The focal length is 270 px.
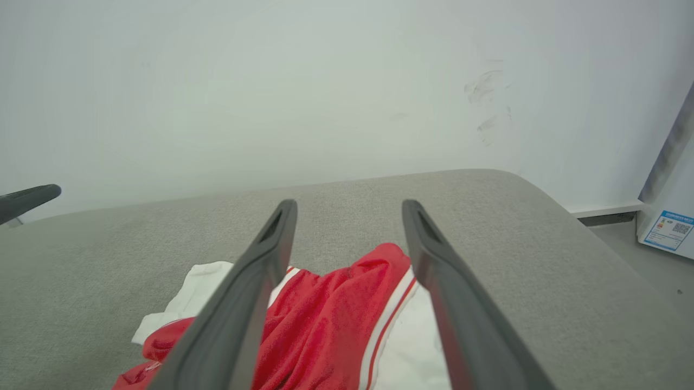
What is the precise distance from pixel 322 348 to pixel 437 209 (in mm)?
265

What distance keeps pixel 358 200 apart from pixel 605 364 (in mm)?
331

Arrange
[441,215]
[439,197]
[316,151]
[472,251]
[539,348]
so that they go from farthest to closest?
1. [316,151]
2. [439,197]
3. [441,215]
4. [472,251]
5. [539,348]

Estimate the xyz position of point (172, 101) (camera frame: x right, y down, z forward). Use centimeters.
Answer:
(-39.8, -21.0, 60.1)

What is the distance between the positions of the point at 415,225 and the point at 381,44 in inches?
22.17

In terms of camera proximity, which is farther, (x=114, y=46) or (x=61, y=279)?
(x=114, y=46)

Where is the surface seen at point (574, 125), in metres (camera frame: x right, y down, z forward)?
(0.580, -0.168, 0.649)

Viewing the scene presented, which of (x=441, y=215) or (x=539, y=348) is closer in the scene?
(x=539, y=348)

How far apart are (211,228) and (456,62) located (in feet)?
1.928

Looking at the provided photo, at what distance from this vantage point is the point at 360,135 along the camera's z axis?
2.137 ft

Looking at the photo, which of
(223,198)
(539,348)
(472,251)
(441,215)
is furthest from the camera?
(223,198)

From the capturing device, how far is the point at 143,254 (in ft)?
1.226

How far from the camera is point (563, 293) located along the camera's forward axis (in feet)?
0.855

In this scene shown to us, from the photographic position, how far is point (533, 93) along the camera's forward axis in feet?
1.998

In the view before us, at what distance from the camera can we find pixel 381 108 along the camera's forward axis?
620mm

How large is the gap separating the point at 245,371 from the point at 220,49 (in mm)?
644

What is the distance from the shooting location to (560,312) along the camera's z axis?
0.799ft

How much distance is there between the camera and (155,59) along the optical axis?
0.557m

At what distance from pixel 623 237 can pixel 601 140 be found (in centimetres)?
37.4

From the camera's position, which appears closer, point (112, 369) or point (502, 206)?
point (112, 369)

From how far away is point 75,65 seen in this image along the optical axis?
1.826ft

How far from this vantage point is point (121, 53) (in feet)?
1.800

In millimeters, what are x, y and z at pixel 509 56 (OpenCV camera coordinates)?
(360, -297, 567)
